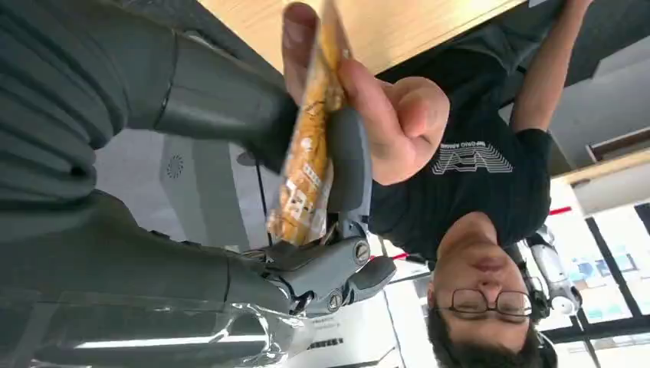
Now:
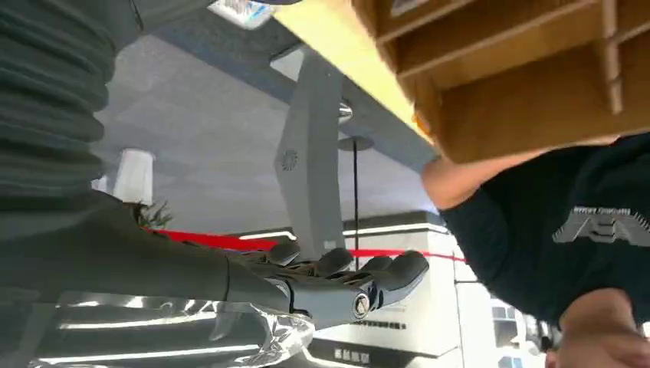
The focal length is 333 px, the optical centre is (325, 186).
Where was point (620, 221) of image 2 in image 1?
[478, 152]
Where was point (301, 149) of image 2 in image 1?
[186, 154]
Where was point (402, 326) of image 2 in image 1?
[340, 340]
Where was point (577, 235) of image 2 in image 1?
[445, 169]
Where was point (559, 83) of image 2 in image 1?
out of view
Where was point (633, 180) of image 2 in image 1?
[480, 116]
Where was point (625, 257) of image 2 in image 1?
[487, 181]
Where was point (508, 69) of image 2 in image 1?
out of view
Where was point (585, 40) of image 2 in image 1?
out of view
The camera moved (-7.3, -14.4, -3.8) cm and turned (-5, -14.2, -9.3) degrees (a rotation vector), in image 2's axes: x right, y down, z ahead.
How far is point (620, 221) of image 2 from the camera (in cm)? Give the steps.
Match in image 1: (478, 152)
Lens distortion: small
With the camera's turn undone = (478, 152) rotated by (5, 14.2, 9.3) degrees = (603, 151)
Shift in y = 151 - 221 = -70 px
Pixels from centre = 151 - 186 = -35 px
Depth = (focal length × move down - pixels from centre × move ahead) / shift = (333 × (-14.4) - (-35) × (-3.8)) / (-70) = (-4795.2 - 133) / (-70) = -4928.2 / (-70) = 70.4 cm
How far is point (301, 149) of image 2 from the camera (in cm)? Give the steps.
Match in image 1: (186, 154)
Lens distortion: small
With the camera's turn undone = (186, 154) rotated by (5, 14.2, 9.3) degrees = (283, 113)
Shift in y = 113 - 149 = -36 px
Pixels from centre = 113 - 186 = -73 px
Depth = (focal length × move down - pixels from centre × move ahead) / shift = (333 × (-14.4) - (-73) × (-3.8)) / (-36) = (-4795.2 - 277.4) / (-36) = -5072.6 / (-36) = 140.9 cm
